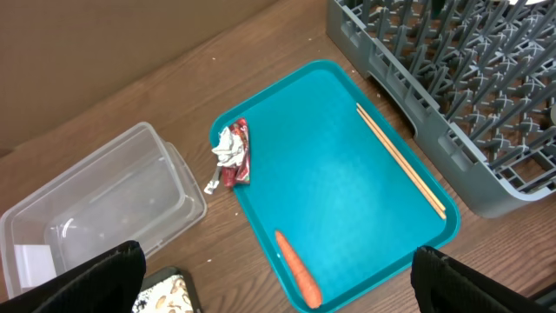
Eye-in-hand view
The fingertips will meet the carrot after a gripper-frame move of 4.4 centimeters to the right, 29.1 centimeters down and 22.6 centimeters forward.
